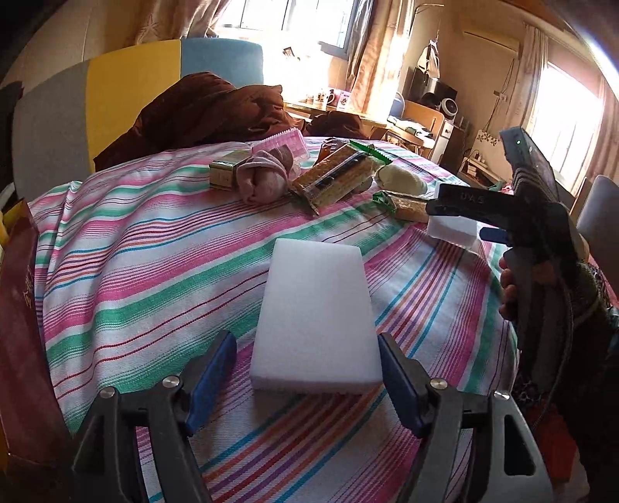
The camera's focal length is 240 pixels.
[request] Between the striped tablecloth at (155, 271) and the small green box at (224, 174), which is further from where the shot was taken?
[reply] The small green box.
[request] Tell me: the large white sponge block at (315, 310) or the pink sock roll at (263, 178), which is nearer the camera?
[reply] The large white sponge block.
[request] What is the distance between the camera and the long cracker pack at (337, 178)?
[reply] 23.2 cm.
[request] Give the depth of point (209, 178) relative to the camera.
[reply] 26.1 cm.
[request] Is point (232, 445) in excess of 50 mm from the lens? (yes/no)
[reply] Yes.
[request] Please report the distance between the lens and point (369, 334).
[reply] 11.2 cm.
